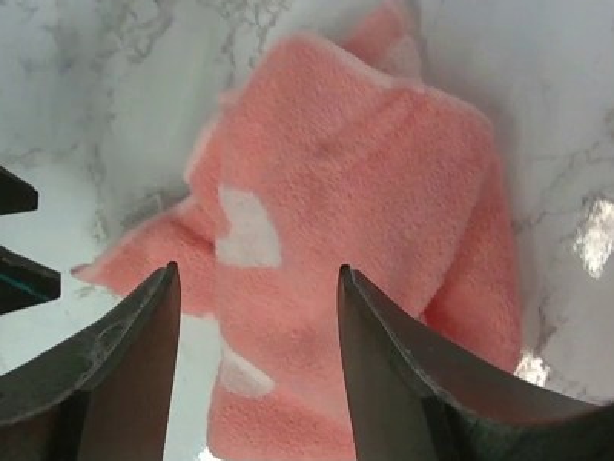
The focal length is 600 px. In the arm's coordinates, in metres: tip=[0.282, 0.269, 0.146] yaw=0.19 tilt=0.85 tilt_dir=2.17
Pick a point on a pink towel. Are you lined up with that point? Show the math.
Pink towel: at (336, 162)
Going straight down, the gripper lands at: (348, 232)
Gap right in the picture ≈ -0.005 m
Gap up in the picture ≈ 0.026 m
Picture right, in the arm's axes = (cos(yaw), sin(yaw)) = (cos(0.19), sin(0.19)) = (0.982, 0.189)
Picture up, in the arm's axes = (-sin(yaw), cos(yaw)) = (-0.189, 0.982)
Move = gap right × picture right + gap up × picture up = -0.005 × (0.982, 0.189) + 0.026 × (-0.189, 0.982) = (-0.010, 0.025) m
Goal = tip + move = (0.282, 0.269) + (-0.010, 0.025) = (0.272, 0.294) m
Distance to move = √((-0.010)² + 0.025²) = 0.027 m
Lined up (within 0.02 m)? 0.027 ≥ 0.02, so no
